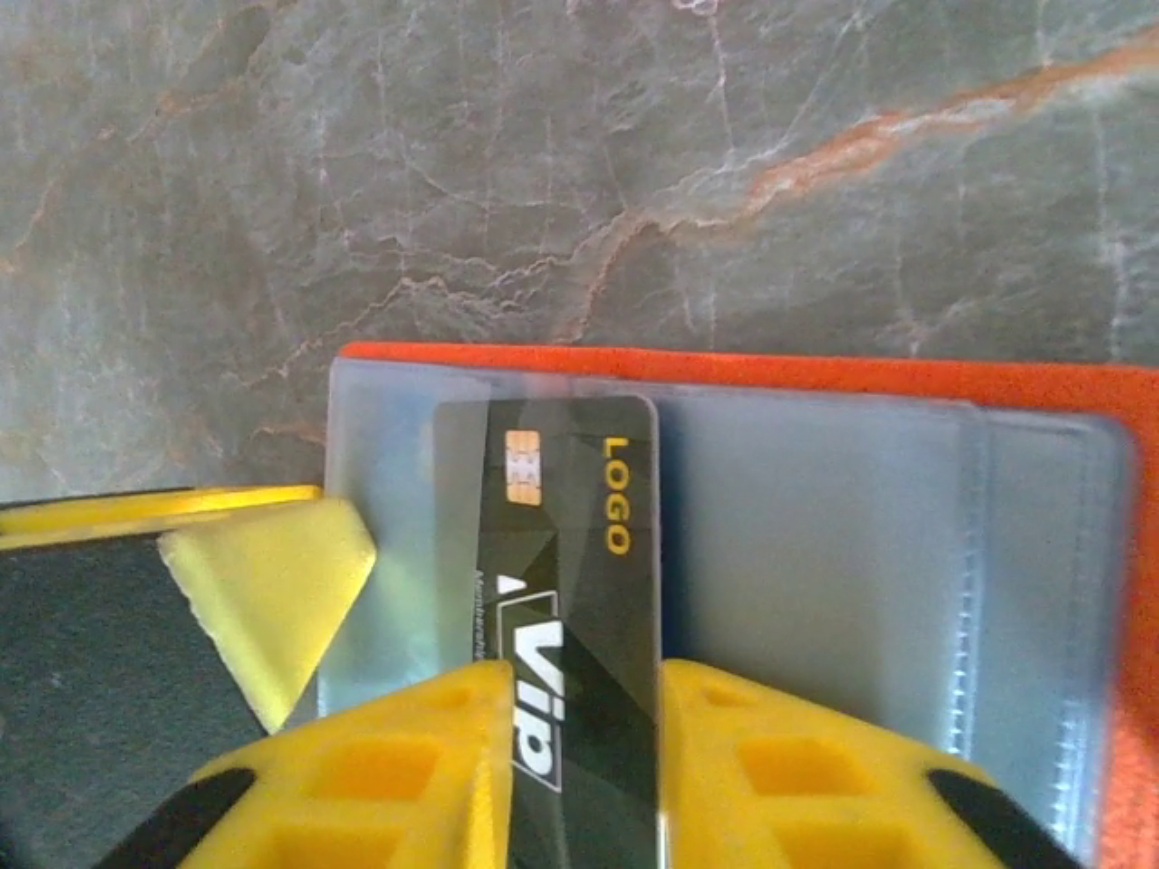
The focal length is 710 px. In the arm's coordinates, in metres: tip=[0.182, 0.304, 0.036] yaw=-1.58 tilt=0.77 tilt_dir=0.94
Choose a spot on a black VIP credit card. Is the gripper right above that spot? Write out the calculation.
Black VIP credit card: pixel (569, 544)
Spot straight below the gripper: (603, 687)
Offset right in the picture ~ -0.007 m
Offset up in the picture ~ 0.019 m
Picture right, in the arm's axes = (cos(yaw), sin(yaw)) = (cos(-1.58), sin(-1.58)) = (-0.009, -1.000)
Picture up, in the arm's axes = (-sin(yaw), cos(yaw)) = (1.000, -0.009)
Move = offset right * picture right + offset up * picture up = -0.007 * (-0.009, -1.000) + 0.019 * (1.000, -0.009) = (0.019, 0.007) m
New position = tip + move = (0.182, 0.304) + (0.019, 0.007) = (0.201, 0.311) m
Length of the move = sqrt(0.019**2 + 0.007**2) = 0.02025 m
Lined up (within 0.02 m)? 0.02025 >= 0.02, so no
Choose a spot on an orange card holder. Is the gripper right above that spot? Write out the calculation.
Orange card holder: pixel (1085, 391)
Spot straight below the gripper: (603, 687)
Offset right in the picture ~ 0.052 m
Offset up in the picture ~ 0.039 m
Picture right, in the arm's axes = (cos(yaw), sin(yaw)) = (cos(-1.58), sin(-1.58)) = (-0.009, -1.000)
Picture up, in the arm's axes = (-sin(yaw), cos(yaw)) = (1.000, -0.009)
Move = offset right * picture right + offset up * picture up = 0.052 * (-0.009, -1.000) + 0.039 * (1.000, -0.009) = (0.039, -0.052) m
New position = tip + move = (0.182, 0.304) + (0.039, -0.052) = (0.221, 0.252) m
Length of the move = sqrt(0.039**2 + (-0.052)**2) = 0.065 m
Lined up (within 0.02 m)? 0.065 >= 0.02, so no
